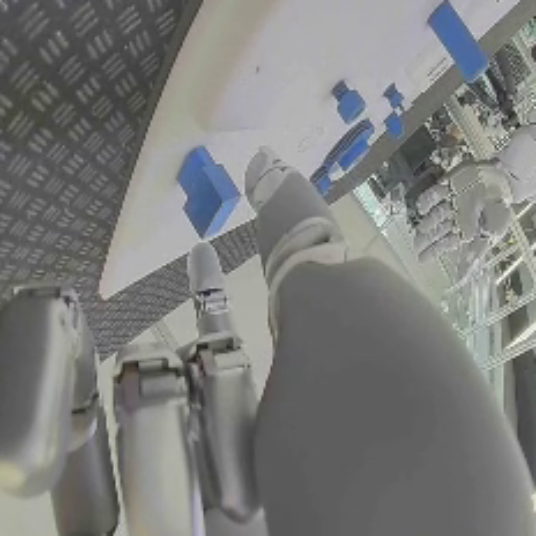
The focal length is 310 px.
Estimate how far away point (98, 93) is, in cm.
6.9
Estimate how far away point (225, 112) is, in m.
0.089
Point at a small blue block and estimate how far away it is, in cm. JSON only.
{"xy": [211, 195], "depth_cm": 11.8}
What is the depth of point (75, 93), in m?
0.063
